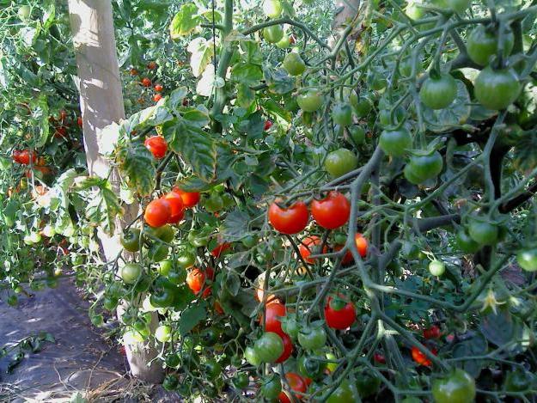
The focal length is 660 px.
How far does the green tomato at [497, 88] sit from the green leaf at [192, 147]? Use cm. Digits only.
30.4
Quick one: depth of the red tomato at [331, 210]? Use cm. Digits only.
52.8
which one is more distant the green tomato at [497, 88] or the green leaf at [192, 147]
green leaf
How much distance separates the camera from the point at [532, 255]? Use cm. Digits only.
45.4
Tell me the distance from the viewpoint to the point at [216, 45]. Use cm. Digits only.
76.2
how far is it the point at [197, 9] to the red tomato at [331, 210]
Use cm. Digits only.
37.1
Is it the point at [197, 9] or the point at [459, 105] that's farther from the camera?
point at [197, 9]
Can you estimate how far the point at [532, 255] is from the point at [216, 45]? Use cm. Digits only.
44.8
